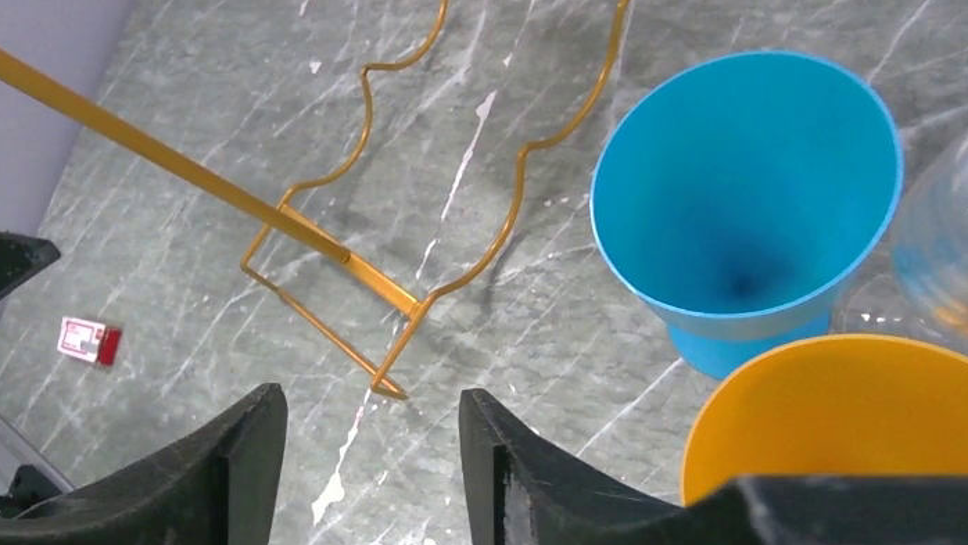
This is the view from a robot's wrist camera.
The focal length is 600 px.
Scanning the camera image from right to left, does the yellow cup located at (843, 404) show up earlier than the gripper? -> yes
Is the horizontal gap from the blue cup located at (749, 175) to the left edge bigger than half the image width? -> yes
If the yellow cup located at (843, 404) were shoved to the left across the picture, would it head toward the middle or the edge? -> the middle
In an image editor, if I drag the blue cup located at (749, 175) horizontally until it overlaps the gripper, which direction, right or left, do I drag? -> left
